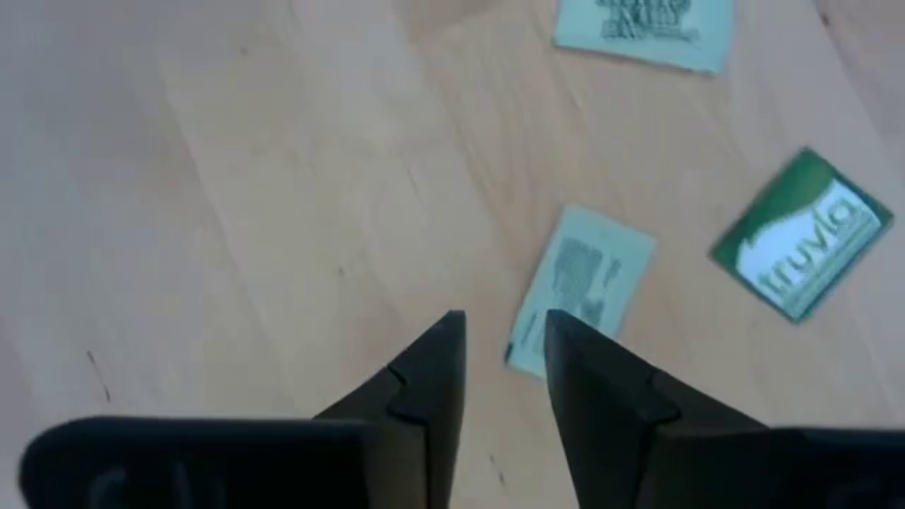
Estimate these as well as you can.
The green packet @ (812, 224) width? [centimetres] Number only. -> 5.3
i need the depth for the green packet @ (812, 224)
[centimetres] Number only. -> 16.2
